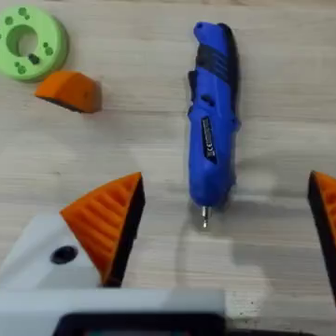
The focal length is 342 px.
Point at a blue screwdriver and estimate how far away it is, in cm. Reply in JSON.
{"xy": [213, 116], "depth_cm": 36.4}
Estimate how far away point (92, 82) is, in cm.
39.7
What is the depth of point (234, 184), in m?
0.398
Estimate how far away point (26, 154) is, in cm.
41.3
